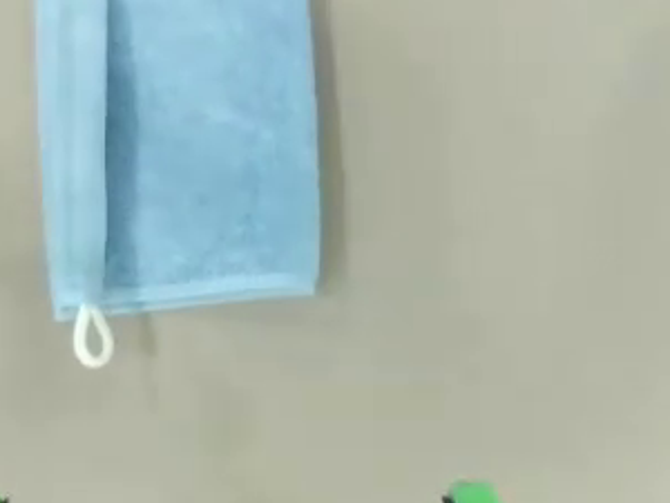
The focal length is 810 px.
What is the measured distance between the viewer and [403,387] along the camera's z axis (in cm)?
40.1

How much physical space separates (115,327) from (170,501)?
98mm

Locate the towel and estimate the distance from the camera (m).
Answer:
[182,54], 0.423 m

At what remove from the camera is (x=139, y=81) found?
42.5cm

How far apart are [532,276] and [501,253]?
19 millimetres

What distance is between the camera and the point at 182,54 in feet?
1.389

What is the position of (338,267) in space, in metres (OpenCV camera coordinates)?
(0.002, 0.008, 0.410)

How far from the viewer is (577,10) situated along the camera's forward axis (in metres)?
0.407

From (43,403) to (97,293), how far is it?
0.073 metres

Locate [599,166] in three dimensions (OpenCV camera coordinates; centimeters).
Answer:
(13.6, -4.4, 39.9)

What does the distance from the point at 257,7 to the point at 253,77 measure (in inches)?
1.54

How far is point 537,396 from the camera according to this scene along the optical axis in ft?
1.290

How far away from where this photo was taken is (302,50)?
0.410 metres

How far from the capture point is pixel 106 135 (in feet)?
1.390

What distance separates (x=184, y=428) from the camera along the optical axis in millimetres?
411

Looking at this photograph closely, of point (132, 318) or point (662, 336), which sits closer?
point (662, 336)

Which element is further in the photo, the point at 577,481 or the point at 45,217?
the point at 45,217
